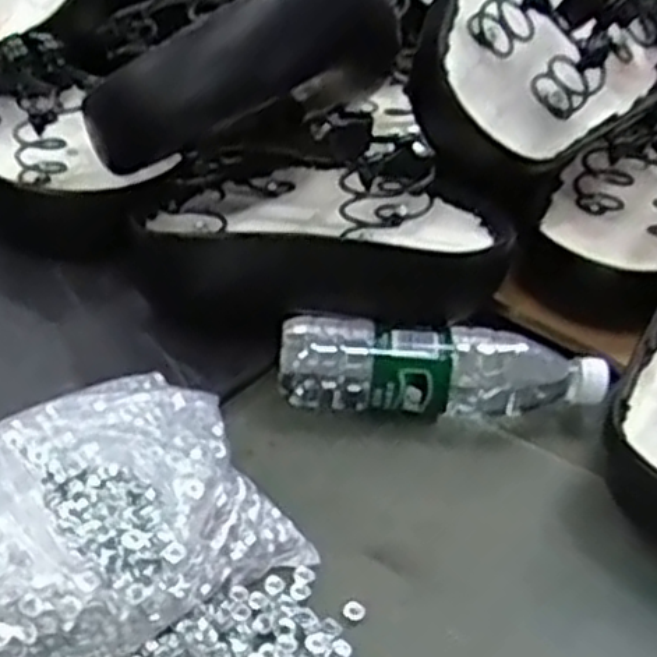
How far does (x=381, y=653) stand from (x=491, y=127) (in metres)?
0.415

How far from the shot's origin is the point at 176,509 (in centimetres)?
52.3

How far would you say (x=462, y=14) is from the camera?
2.607 feet

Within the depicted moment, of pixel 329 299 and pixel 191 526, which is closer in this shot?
pixel 191 526

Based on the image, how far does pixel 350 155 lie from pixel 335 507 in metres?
0.255

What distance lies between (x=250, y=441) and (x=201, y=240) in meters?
0.148

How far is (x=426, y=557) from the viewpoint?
1.934ft

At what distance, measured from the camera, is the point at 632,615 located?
0.564 m

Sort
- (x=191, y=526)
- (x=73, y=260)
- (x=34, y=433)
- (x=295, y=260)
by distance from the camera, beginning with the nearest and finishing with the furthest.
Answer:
1. (x=191, y=526)
2. (x=34, y=433)
3. (x=295, y=260)
4. (x=73, y=260)

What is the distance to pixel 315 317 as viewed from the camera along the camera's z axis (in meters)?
0.710

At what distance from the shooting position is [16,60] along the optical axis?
0.838 meters

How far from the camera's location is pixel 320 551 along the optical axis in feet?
1.904

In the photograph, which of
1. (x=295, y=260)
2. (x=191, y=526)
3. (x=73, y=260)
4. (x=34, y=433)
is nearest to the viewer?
(x=191, y=526)

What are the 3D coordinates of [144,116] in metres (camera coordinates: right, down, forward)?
(-0.135, -0.152, 0.703)

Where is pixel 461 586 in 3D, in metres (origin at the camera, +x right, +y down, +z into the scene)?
(0.078, 0.155, 0.572)

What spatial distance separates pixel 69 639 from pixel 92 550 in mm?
52

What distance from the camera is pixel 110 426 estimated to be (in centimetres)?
58.0

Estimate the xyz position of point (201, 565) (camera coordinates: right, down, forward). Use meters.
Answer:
(-0.072, 0.135, 0.530)

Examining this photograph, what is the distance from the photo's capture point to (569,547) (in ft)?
1.978

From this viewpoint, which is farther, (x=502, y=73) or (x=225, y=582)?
(x=502, y=73)

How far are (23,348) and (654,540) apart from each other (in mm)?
455

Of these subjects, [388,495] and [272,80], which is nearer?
[388,495]

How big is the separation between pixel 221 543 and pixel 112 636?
0.293ft
